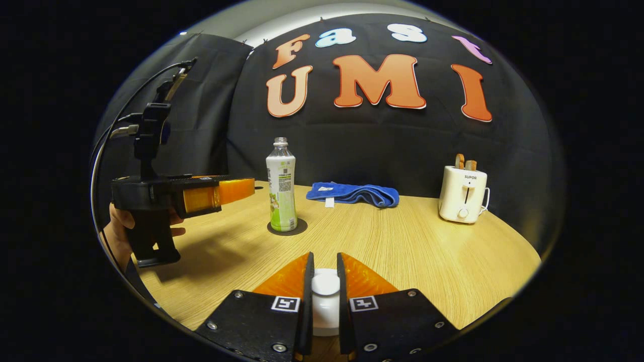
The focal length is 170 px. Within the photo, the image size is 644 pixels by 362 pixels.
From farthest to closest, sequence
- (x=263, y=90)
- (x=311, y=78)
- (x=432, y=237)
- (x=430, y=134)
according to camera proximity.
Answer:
(x=263, y=90) → (x=311, y=78) → (x=430, y=134) → (x=432, y=237)

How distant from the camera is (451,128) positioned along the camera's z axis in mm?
428

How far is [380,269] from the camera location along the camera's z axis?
0.690 ft

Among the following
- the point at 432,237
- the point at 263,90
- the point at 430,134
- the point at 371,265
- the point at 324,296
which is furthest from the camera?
the point at 263,90

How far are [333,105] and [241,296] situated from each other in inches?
28.88

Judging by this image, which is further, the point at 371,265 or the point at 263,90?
the point at 263,90

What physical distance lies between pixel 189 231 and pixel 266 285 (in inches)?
14.47

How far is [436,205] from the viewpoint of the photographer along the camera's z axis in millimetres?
479

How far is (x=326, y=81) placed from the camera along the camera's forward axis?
1.965 ft

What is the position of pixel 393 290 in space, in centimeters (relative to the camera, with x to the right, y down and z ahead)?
(4.6, 7.9, 7.8)

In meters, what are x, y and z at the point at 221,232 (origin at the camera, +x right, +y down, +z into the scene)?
(-0.246, 0.127, 0.316)

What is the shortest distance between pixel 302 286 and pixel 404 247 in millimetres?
254

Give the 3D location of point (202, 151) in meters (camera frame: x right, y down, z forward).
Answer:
(-0.709, -0.227, 0.724)

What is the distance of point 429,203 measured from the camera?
511 millimetres

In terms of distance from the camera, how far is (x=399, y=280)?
0.574 ft

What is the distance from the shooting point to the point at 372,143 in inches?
23.75

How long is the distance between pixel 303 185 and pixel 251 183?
582mm

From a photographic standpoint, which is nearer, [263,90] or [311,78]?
[311,78]

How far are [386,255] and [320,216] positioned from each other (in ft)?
0.764

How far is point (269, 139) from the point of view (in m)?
0.817

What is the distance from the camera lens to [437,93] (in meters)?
0.402

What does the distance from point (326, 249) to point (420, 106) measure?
2.059ft

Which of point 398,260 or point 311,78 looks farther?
point 311,78
